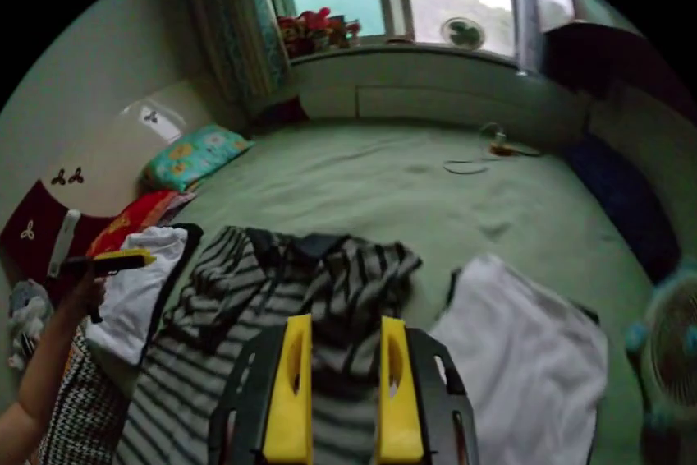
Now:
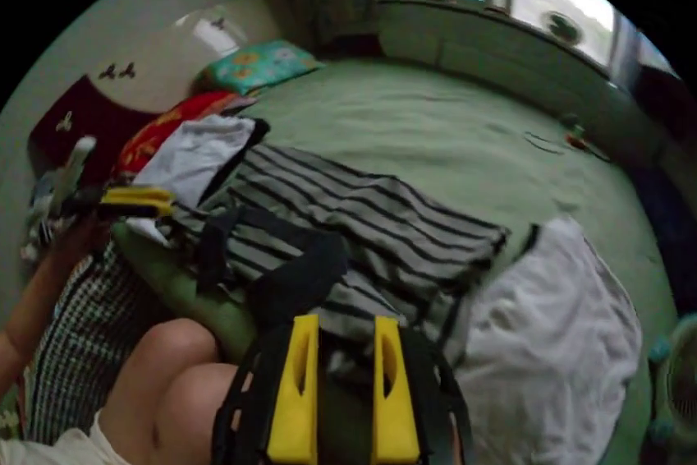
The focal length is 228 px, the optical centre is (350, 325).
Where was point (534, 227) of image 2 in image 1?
[453, 277]
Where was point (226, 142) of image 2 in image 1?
[165, 255]
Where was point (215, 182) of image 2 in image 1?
[164, 293]
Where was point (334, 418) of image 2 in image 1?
out of view
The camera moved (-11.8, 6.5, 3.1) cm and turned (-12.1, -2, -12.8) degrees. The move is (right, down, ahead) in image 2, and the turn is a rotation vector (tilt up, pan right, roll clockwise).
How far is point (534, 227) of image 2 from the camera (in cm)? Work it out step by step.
In image 1: (453, 277)
Lens distortion: too large to triangulate
Estimated depth ≈ 33.8 cm
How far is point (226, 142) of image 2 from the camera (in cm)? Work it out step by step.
In image 1: (165, 255)
Lens distortion: too large to triangulate
Estimated depth ≈ 45.5 cm
